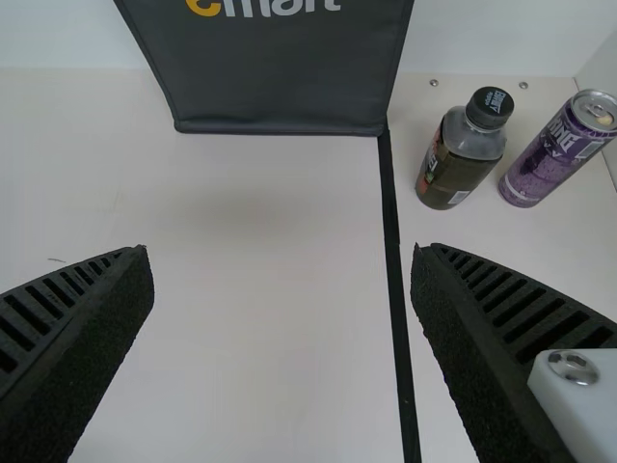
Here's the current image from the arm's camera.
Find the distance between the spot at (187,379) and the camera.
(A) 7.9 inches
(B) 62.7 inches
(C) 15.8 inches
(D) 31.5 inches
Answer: (C) 15.8 inches
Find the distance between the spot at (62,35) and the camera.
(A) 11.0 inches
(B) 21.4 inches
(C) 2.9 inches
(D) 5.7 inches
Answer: (B) 21.4 inches
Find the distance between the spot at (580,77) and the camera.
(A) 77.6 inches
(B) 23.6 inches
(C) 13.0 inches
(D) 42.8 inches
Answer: (B) 23.6 inches
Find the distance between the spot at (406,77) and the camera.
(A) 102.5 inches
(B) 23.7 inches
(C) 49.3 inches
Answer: (B) 23.7 inches
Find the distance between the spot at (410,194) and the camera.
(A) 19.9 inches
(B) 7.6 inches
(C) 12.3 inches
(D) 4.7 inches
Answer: (A) 19.9 inches
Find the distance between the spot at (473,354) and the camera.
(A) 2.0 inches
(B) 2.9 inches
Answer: (B) 2.9 inches
